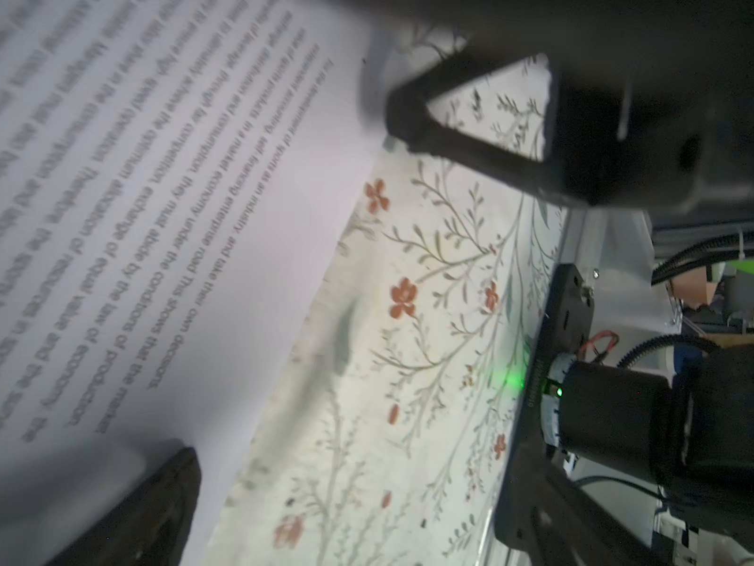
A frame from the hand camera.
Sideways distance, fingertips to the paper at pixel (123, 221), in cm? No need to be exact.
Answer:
Roughly 6 cm left for the paper at pixel (123, 221).
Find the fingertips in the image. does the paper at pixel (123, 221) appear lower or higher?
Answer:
In the image, the paper at pixel (123, 221) appears higher than the fingertips.
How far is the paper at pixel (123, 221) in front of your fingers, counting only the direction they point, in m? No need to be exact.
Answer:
Roughly 0.02 m.
